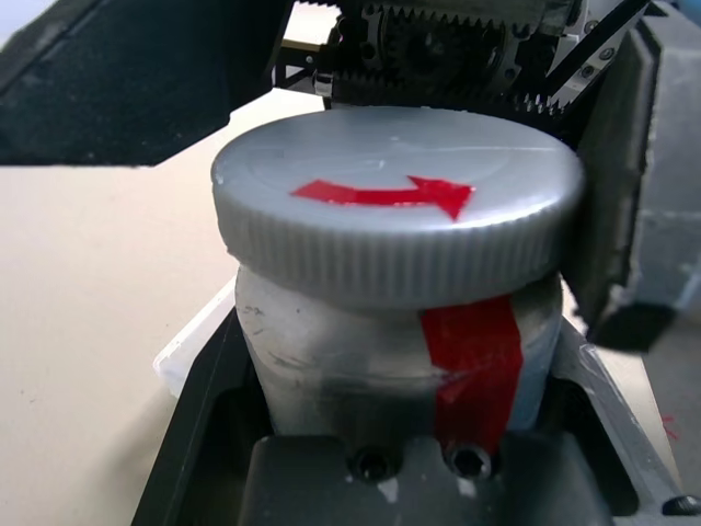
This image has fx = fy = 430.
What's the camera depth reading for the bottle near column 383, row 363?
0.065 metres
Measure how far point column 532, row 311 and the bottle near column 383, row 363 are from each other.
0.025 metres
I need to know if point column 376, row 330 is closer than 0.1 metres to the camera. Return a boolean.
true
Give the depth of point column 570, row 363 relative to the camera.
0.082 metres
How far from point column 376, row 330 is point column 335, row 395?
0.013 metres
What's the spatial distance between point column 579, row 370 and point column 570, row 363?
0.002 metres
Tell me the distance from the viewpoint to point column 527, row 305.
0.067 metres
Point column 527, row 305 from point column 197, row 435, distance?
0.059 metres
